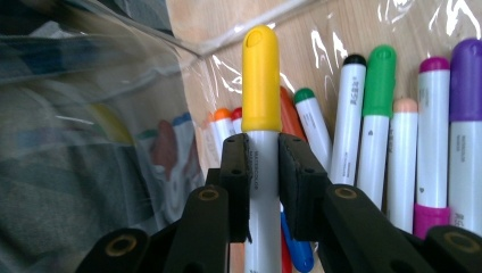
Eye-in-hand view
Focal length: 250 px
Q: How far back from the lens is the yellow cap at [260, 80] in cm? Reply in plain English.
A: The camera is separated from the yellow cap at [260, 80] by 12.0cm.
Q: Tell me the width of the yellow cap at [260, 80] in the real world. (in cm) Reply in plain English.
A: In reality, the yellow cap at [260, 80] is 1.9cm wide.
